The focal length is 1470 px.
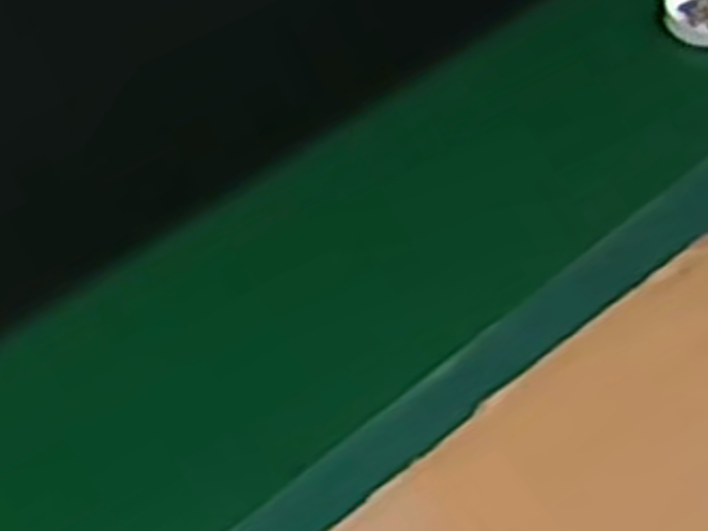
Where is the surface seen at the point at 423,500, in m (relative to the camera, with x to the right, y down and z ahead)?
(0.026, 0.088, 0.567)

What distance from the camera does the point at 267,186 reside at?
54.43 inches

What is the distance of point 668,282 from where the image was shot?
626mm

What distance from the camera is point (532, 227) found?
120.1 cm

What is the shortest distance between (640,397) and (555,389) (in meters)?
0.03

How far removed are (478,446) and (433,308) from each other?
2.413 ft

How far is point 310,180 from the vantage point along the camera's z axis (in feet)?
4.41

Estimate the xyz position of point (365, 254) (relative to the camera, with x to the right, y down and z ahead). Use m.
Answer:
(0.010, -0.010, 1.317)

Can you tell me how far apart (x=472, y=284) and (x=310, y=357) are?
0.626 feet

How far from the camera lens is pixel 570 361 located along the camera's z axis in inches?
23.36

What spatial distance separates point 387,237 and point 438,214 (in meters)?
0.06

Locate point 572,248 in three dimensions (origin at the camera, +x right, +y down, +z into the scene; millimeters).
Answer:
(175, -14, 1187)

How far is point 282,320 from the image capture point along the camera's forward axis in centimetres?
139.3

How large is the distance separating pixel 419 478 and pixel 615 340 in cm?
10.0

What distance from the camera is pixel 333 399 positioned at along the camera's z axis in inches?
54.64

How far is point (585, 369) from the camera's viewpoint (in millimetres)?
593

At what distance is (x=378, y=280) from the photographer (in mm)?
1320
